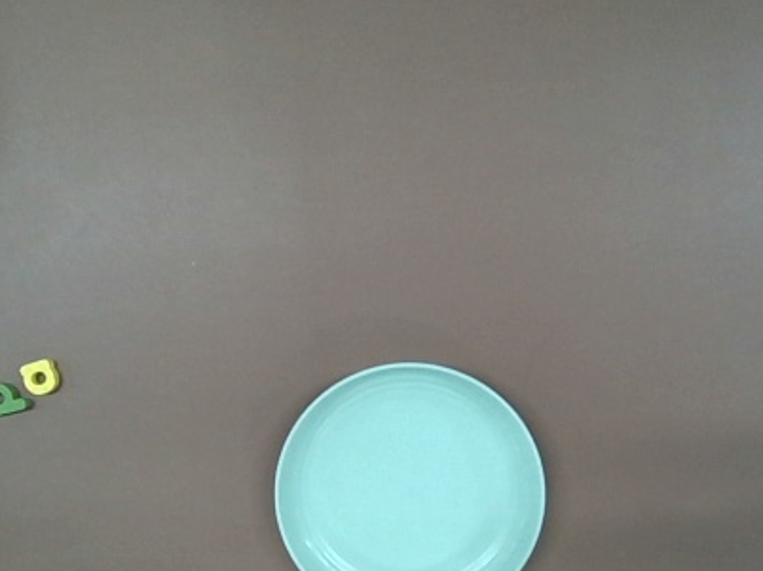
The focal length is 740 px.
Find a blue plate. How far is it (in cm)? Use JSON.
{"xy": [409, 477], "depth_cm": 55.5}
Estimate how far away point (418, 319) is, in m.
0.543
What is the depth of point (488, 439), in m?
0.545
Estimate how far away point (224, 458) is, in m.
0.564
